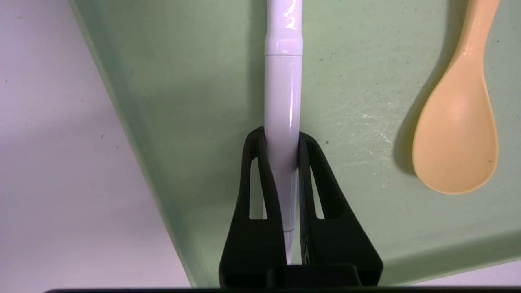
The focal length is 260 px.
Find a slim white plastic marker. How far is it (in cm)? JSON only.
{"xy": [283, 98], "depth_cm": 13.3}
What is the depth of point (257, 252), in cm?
8.5
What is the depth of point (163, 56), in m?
0.118
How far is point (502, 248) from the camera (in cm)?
14.4
